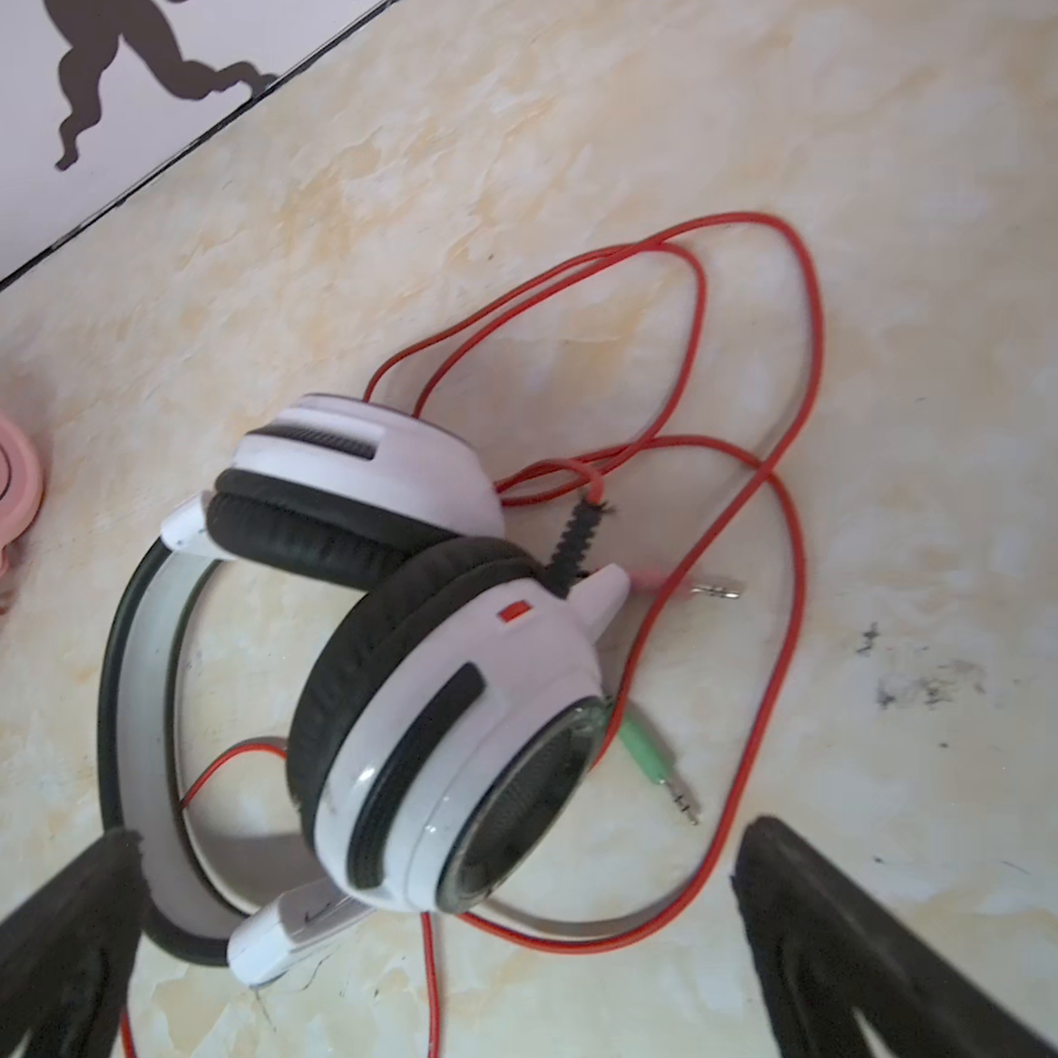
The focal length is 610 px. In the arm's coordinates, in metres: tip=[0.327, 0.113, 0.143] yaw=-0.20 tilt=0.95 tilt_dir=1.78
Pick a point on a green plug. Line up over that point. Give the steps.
Green plug: pixel (651, 749)
Spot straight below the gripper: (627, 803)
Error right in the image ≈ 0.010 m
Error up in the image ≈ 0.015 m
Image right, in the arm's axes = (cos(yaw), sin(yaw)) = (cos(-0.20), sin(-0.20)) = (0.980, -0.199)
Image up, in the arm's axes = (-sin(yaw), cos(yaw)) = (0.199, 0.980)
Move = error right × image right + error up × image up = 0.010 × (0.980, -0.199) + 0.015 × (0.199, 0.980) = (0.013, 0.013) m
Target = tip + move = (0.327, 0.113) + (0.013, 0.013) = (0.340, 0.126) m
Distance to move = √(0.013² + 0.013²) = 0.018 m
Lined up before moving (within 0.02 m)? 0.018 < 0.02, so yes
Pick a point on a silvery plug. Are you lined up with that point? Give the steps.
Silvery plug: pixel (715, 587)
Spot straight below the gripper: (627, 803)
Error right in the image ≈ 0.037 m
Error up in the image ≈ 0.063 m
Image right, in the arm's axes = (cos(yaw), sin(yaw)) = (cos(-0.20), sin(-0.20)) = (0.980, -0.199)
Image up, in the arm's axes = (-sin(yaw), cos(yaw)) = (0.199, 0.980)
Move = error right × image right + error up × image up = 0.037 × (0.980, -0.199) + 0.063 × (0.199, 0.980) = (0.049, 0.054) m
Target = tip + move = (0.327, 0.113) + (0.049, 0.054) = (0.376, 0.167) m
Distance to move = √(0.049² + 0.054²) = 0.073 m
Lined up (within 0.02 m)? 0.073 ≥ 0.02, so no
